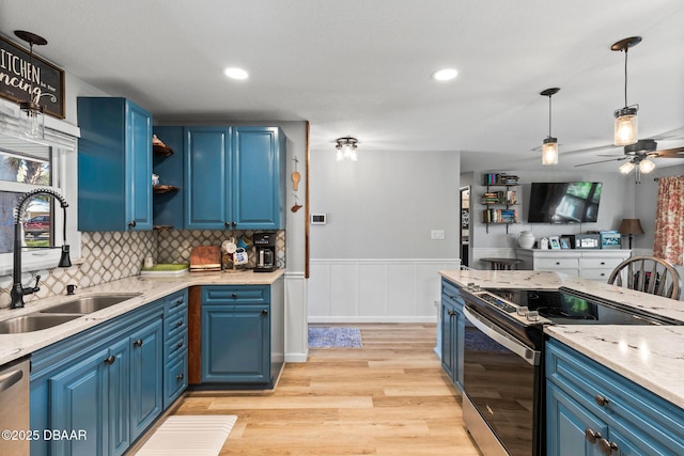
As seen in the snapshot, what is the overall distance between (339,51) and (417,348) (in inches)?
125

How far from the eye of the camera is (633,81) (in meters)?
2.49

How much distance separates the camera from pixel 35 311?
185 cm

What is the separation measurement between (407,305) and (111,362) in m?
3.83

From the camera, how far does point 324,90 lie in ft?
8.68

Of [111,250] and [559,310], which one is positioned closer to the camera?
[559,310]

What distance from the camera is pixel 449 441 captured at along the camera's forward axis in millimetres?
2217

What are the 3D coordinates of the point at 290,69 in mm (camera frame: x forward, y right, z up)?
(2293, -349, 1064)

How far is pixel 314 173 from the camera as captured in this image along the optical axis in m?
4.92

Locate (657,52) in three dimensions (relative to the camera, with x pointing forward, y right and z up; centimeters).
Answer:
(207, 192, 106)

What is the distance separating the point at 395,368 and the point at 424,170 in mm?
2813

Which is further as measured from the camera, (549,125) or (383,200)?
(383,200)

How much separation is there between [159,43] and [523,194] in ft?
20.8

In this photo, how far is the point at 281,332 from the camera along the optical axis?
333 cm

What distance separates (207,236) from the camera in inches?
136

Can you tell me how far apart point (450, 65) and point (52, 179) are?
2726 millimetres

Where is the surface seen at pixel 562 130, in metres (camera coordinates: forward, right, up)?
(3.79, 2.46, 1.08)

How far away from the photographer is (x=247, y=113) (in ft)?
10.6

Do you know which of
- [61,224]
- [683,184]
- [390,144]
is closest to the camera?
[61,224]

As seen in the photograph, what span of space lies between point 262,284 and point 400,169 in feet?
9.54

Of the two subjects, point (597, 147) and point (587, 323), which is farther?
point (597, 147)

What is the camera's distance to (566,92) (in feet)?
8.81

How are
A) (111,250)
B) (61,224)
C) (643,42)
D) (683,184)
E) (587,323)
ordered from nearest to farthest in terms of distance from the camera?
(587,323)
(643,42)
(61,224)
(111,250)
(683,184)
